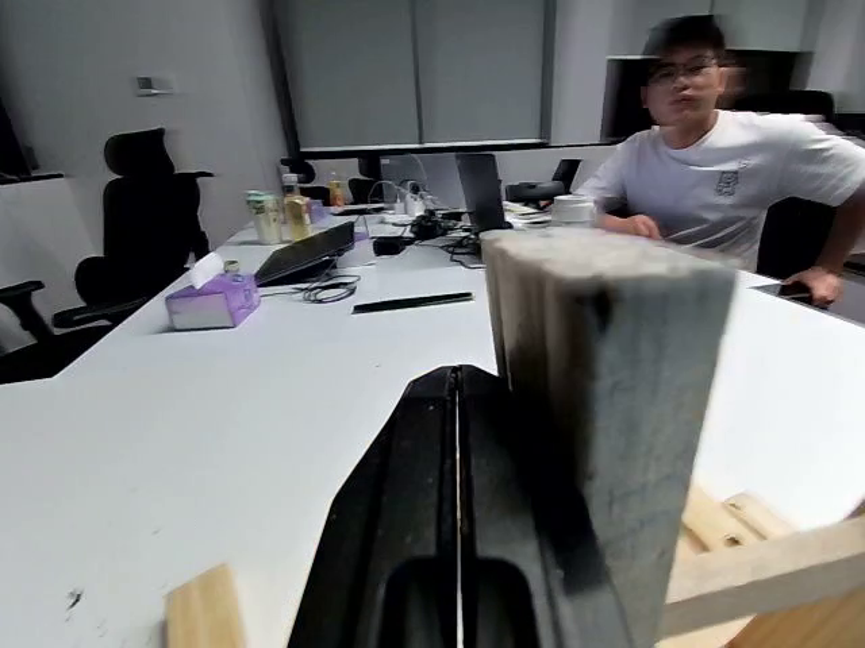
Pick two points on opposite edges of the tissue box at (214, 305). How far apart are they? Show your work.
Physical size ≈ 6.8 cm
Edge pixels: (207, 283), (221, 327)
Size in the image = √((221 − 207)² + (327 − 283)²) = 46 px
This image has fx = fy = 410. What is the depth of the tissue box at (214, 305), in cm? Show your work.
Depth = focal length × physical size ÷ size in the image = 410 × 6.8 ÷ 46 = 60.6 cm
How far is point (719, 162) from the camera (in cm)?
103.6
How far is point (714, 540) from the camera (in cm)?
26.1
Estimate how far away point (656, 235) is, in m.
1.003
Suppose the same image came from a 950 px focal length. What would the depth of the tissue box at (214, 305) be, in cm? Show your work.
Depth = focal length × physical size ÷ size in the image = 950 × 6.8 ÷ 46 = 140.4 cm
